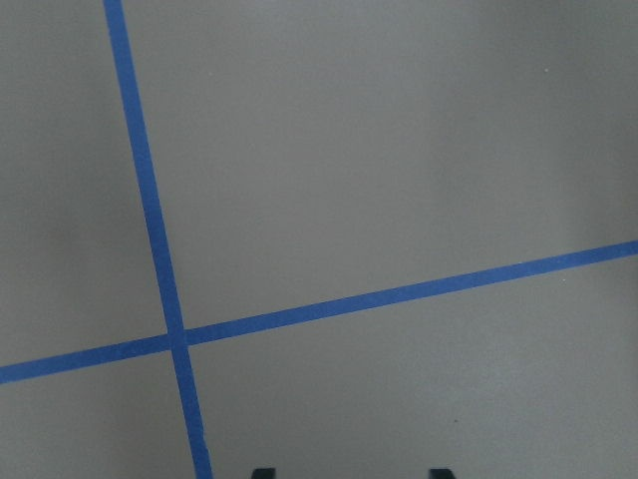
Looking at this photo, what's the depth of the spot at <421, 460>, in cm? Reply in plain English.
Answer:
I'd estimate 31.0 centimetres.
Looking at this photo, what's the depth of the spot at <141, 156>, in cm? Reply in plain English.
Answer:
I'd say 27.5 centimetres.
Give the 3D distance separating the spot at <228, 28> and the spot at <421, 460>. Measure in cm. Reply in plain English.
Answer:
30.3 centimetres or so.
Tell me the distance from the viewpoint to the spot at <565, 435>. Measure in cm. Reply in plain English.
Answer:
The depth is 32.5 centimetres.
